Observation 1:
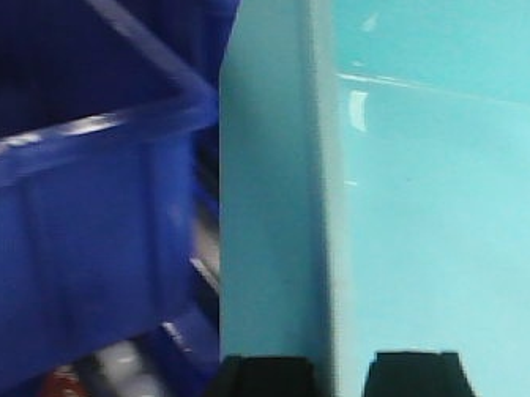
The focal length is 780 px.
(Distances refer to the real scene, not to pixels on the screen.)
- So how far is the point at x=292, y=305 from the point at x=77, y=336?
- 39.3 cm
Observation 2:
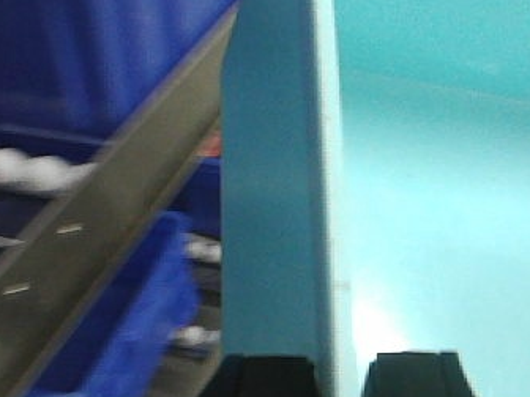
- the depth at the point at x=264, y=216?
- 16.9 cm
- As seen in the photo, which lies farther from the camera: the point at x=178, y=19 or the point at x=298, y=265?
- the point at x=178, y=19
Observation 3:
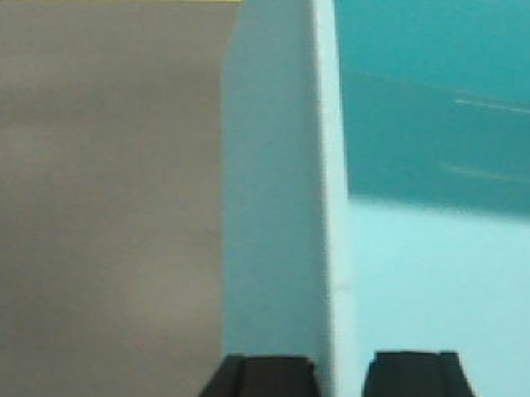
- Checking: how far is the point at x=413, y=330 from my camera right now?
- 22.1 cm
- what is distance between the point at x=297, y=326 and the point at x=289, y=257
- 1.7 cm
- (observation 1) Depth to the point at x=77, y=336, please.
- 51.2 cm
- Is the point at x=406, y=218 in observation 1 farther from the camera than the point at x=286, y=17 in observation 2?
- yes
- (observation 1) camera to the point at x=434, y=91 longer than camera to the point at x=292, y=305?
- yes
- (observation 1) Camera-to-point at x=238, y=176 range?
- 20.8 cm
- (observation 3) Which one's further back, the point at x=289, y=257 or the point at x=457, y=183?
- the point at x=457, y=183
